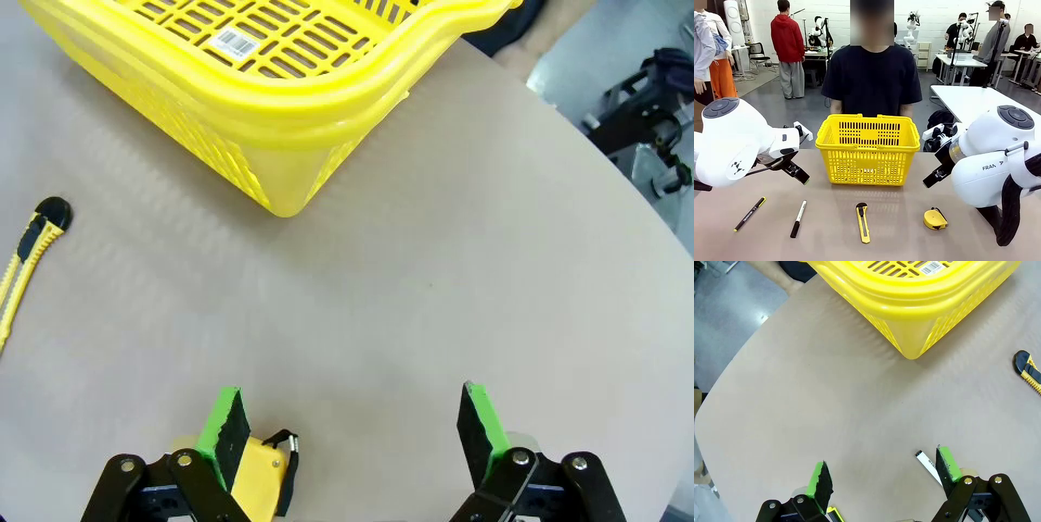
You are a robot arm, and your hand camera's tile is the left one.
(1) For this image, determine the depth of pixel x=630, y=417.
a. 27.1 cm
b. 10.3 cm
c. 16.7 cm
d. 43.8 cm
Solution: a. 27.1 cm
(2) Is pixel x=576, y=395 less than 12 cm from the camera?
a. Yes
b. No
Solution: b. No
(3) Check whether pixel x=618, y=121 lies at a greater depth than the box cutter at x=28, y=254.
a. No
b. Yes
Solution: b. Yes
(4) How much distance separates the camera from pixel x=425, y=426?
a. 14.6 cm
b. 24.8 cm
Solution: b. 24.8 cm
